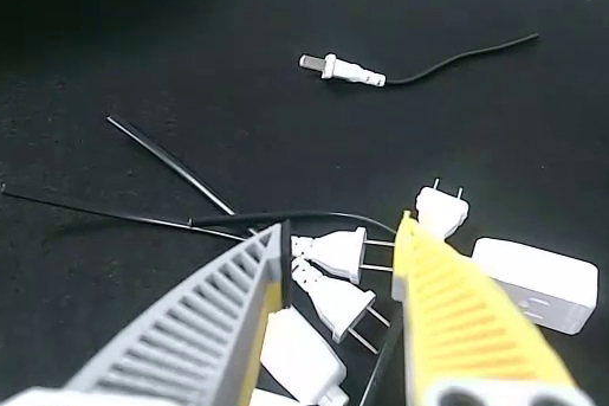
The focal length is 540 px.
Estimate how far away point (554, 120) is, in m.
0.328
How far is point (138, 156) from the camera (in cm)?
28.5
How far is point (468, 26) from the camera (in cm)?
38.7
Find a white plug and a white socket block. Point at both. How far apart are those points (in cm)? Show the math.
White plug: pixel (296, 355), depth ≈ 20.5 cm
White socket block: pixel (550, 285), depth ≈ 21.9 cm
Offset across the image ≈ 10.5 cm
Depth offset = 21.9 - 20.5 = 1.4 cm
Straight-line distance = sqrt(offset across the image^2 + depth offset^2) = sqrt(10.5^2 + 1.4^2) = 10.6 cm
